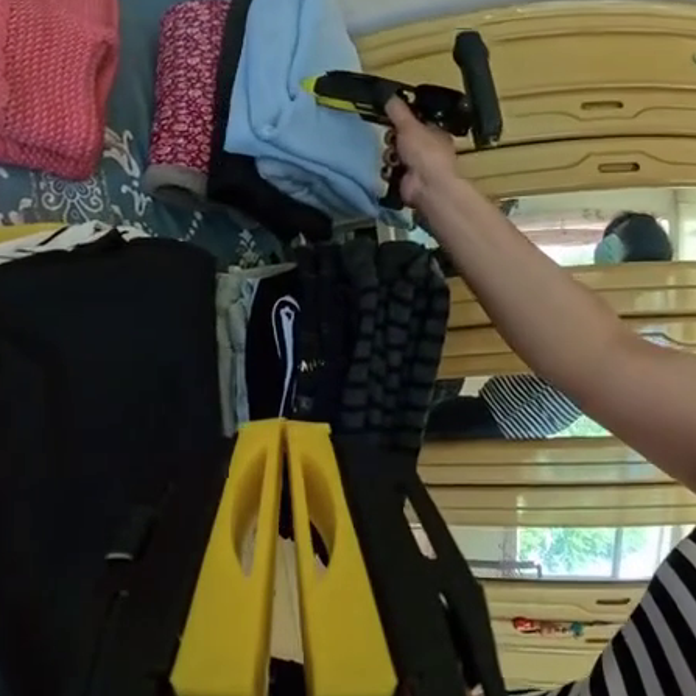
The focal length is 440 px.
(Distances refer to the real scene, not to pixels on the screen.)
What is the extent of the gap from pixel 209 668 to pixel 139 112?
70.4 centimetres

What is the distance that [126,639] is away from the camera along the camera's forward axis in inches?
2.15

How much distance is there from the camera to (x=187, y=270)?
1.151 feet

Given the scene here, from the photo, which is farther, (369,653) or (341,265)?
(341,265)

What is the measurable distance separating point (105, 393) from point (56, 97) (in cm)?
31.0

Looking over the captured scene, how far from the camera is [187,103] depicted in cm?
54.9

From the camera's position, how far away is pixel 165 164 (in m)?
0.54

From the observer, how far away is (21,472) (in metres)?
0.20

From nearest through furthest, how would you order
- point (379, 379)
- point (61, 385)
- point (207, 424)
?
point (61, 385) → point (207, 424) → point (379, 379)

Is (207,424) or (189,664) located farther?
(207,424)

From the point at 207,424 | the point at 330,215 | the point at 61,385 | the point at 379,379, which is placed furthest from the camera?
the point at 330,215

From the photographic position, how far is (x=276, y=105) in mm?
485

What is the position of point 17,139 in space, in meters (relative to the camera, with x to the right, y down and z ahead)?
(-0.301, -0.221, 0.324)

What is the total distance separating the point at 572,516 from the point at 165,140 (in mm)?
1025

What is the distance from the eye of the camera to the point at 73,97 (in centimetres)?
34.9

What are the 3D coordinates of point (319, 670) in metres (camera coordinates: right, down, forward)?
(-0.003, 0.050, 0.056)

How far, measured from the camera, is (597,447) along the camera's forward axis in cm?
80.7

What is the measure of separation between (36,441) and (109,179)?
0.42 m

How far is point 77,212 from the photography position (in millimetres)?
449

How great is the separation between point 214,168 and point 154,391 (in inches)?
15.34

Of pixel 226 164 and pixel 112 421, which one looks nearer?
pixel 112 421

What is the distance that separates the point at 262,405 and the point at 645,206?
76.5cm

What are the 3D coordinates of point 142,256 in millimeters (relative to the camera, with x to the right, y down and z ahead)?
(-154, -76, 311)
